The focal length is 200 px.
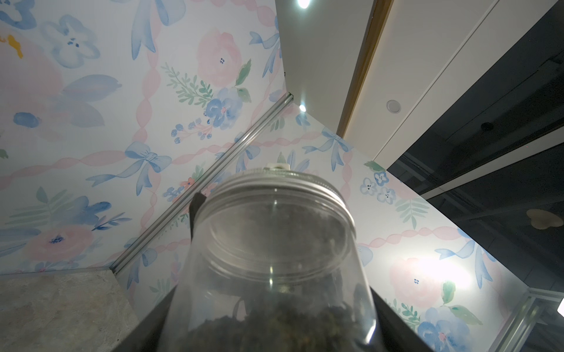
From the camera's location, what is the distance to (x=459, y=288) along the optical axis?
61.8 cm

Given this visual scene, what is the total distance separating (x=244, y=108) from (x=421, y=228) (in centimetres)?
72.7

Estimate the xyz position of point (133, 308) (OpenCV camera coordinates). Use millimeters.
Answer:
(-514, 432, 701)

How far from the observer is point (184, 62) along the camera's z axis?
478mm

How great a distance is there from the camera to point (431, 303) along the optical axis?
60.9 cm

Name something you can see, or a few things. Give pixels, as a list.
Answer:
- silver lid (283, 182)
- clear jar (275, 259)

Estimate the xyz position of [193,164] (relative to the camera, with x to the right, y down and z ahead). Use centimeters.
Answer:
(-30.3, -5.0, 70.5)

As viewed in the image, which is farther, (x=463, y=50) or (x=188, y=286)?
(x=463, y=50)

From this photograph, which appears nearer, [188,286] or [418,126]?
[188,286]

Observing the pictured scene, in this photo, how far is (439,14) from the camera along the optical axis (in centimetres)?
122.6

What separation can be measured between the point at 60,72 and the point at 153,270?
25.03 inches

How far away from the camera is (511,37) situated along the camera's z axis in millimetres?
1100

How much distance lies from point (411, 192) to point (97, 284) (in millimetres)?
1062

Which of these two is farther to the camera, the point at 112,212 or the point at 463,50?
the point at 463,50

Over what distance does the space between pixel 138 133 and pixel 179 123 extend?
0.349 feet

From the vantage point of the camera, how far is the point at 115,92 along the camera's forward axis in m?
0.41

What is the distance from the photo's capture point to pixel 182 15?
0.42 m

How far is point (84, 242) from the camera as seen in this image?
571 mm
